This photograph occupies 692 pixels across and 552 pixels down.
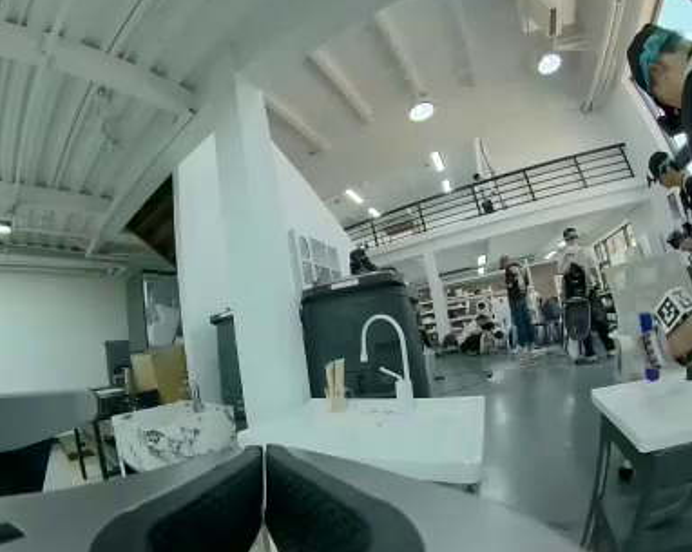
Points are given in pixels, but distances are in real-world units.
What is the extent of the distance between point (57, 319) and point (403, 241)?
21.177 ft

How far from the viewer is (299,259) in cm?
268.0

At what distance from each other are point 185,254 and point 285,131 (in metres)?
5.31

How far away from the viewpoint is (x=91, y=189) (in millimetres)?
2016

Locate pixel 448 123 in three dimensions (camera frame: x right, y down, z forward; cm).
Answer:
(232.6, -327.6, 581.6)

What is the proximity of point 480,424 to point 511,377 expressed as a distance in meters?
2.99

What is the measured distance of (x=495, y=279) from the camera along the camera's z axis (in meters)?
5.34

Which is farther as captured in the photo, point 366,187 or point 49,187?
point 366,187

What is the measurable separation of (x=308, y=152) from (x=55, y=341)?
22.118 ft

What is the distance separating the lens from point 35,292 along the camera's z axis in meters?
2.21

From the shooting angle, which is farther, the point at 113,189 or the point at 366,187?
the point at 366,187

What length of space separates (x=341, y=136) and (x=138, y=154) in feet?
18.90

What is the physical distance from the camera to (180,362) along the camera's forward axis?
1694 mm

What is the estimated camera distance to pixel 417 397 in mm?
1199

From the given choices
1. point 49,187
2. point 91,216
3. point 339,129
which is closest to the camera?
point 49,187

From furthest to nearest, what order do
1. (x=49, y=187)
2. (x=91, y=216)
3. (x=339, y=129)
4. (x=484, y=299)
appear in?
1. (x=339, y=129)
2. (x=484, y=299)
3. (x=91, y=216)
4. (x=49, y=187)

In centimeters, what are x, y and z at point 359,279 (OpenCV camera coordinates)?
(6.1, 1.5, 123.8)

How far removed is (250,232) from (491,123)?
6.36 metres

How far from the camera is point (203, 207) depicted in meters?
2.06

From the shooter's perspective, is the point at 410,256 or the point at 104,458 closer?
the point at 104,458

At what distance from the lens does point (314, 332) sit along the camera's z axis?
1.32 m

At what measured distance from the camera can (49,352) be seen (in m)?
2.20

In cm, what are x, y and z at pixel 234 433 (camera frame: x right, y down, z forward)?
(-50.2, 75.8, 110.0)
